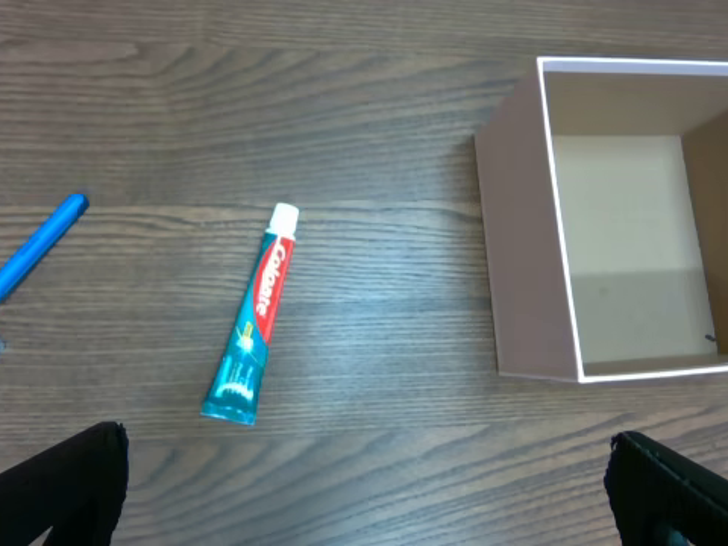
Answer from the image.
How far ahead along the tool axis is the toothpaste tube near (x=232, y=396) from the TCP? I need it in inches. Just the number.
6.9

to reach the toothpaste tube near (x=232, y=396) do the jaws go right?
nope

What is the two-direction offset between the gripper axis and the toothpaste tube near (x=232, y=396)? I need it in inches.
left 3.4, down 5.3

